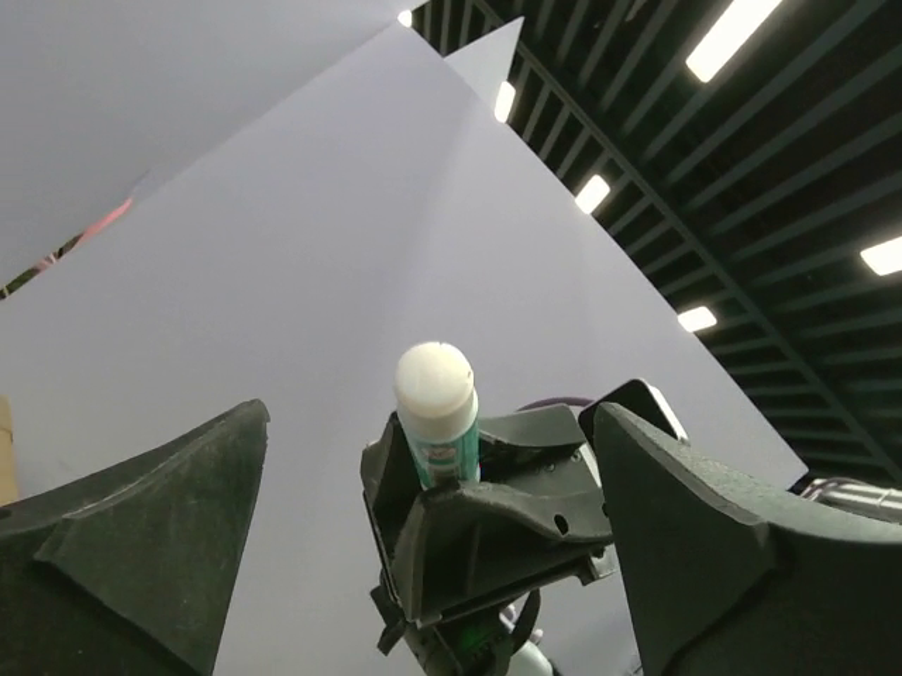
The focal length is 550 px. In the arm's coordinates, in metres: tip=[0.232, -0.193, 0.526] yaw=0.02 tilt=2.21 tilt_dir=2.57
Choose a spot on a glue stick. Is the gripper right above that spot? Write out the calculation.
Glue stick: pixel (433, 376)
Where the gripper would land: (404, 437)
Gap right in the image ≈ -0.003 m
Gap up in the image ≈ -0.028 m (measured in the arm's xy plane; from this camera angle, the point appears above the landing spot)
Image right, in the arm's axes = (cos(yaw), sin(yaw)) = (cos(0.02), sin(0.02)) = (1.000, 0.020)
Image up, in the arm's axes = (-sin(yaw), cos(yaw)) = (-0.020, 1.000)
Move = gap right × image right + gap up × image up = -0.003 × (1.000, 0.020) + (-0.028) × (-0.020, 1.000) = (-0.002, -0.028) m
Goal = tip + move = (0.232, -0.193) + (-0.002, -0.028) = (0.230, -0.221) m
Length of the move = √((-0.002)² + (-0.028)²) = 0.028 m
Lined up (within 0.02 m)? 0.028 ≥ 0.02, so no
